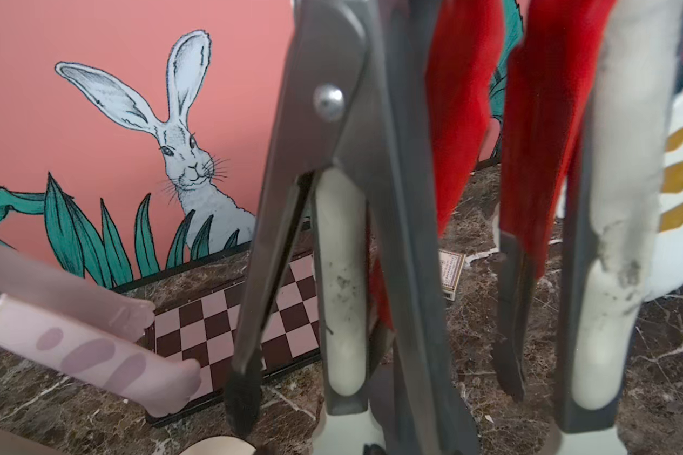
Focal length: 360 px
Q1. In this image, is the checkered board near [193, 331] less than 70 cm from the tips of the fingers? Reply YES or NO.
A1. YES

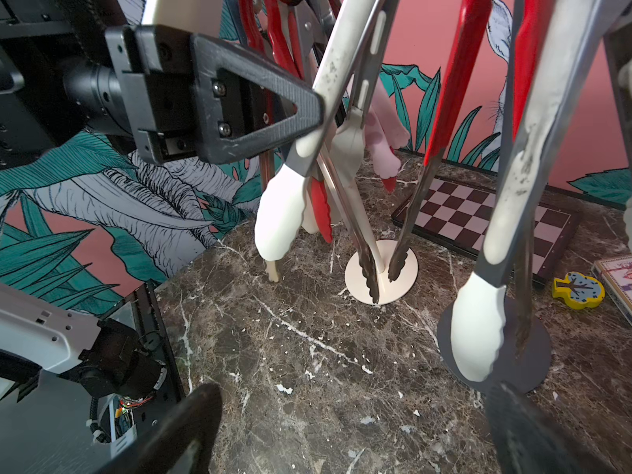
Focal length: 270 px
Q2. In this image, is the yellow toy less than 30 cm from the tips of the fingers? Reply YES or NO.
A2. NO

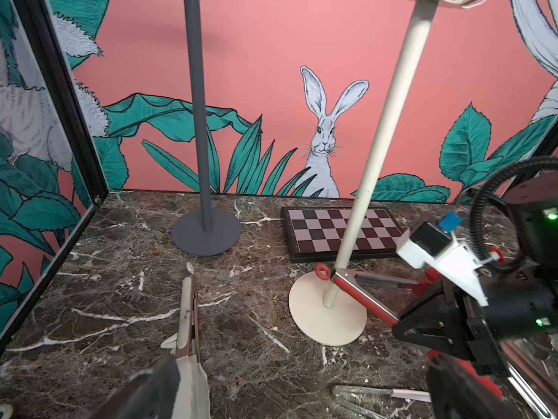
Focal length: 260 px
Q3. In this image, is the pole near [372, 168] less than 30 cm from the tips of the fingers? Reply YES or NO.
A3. YES

